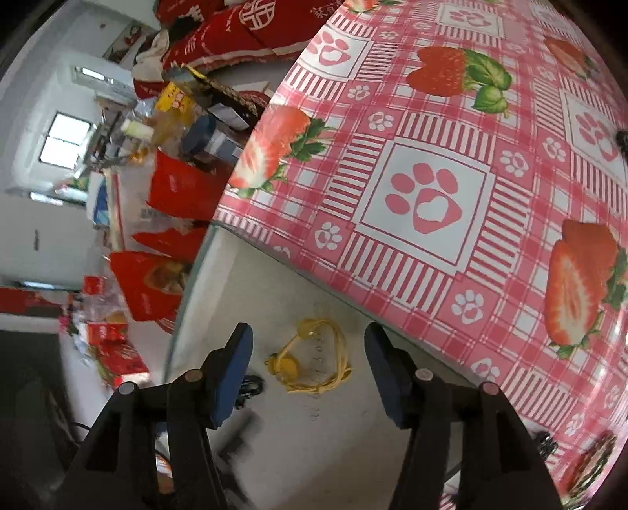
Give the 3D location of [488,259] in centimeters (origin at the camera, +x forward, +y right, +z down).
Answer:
(10.3, 9.7, -0.4)

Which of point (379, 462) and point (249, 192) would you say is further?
point (249, 192)

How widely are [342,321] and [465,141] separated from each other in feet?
0.446

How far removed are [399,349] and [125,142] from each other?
1157 millimetres

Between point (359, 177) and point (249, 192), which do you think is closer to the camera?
point (359, 177)

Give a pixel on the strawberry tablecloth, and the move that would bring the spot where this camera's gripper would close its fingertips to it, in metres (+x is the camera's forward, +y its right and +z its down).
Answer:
[431, 156], offset (-0.007, 0.075, -0.104)

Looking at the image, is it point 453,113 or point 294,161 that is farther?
point 294,161

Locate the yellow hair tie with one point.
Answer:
(309, 360)

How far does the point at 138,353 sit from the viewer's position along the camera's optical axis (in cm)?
152.5

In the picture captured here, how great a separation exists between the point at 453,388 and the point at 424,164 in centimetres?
12.2

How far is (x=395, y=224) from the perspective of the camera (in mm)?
132

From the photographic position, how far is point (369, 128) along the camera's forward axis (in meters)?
0.146

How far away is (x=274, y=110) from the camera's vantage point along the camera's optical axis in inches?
6.32

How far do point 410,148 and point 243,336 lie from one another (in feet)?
0.476

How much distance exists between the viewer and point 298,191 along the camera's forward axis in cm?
17.1

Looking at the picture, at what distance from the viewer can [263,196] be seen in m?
0.181

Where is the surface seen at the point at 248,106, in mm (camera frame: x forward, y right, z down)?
(434, -130, -353)

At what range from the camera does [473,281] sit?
0.107 metres

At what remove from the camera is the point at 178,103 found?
442mm
